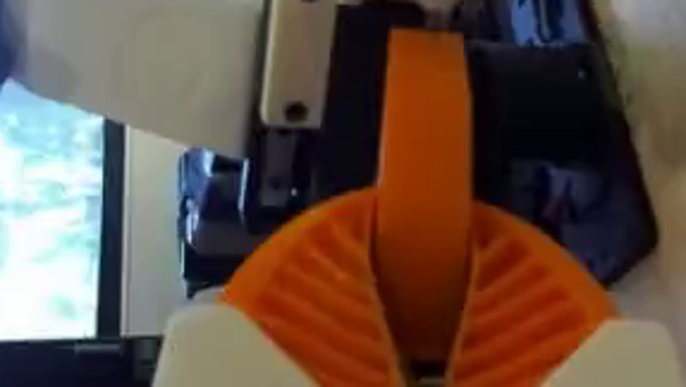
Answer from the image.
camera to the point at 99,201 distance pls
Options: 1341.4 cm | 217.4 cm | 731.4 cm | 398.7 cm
217.4 cm
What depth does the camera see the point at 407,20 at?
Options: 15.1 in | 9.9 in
9.9 in
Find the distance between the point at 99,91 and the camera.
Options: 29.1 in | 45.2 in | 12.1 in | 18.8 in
12.1 in
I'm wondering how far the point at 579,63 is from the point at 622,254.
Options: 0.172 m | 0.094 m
0.094 m
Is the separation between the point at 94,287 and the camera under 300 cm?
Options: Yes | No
Yes
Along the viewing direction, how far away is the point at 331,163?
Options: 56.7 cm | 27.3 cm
27.3 cm
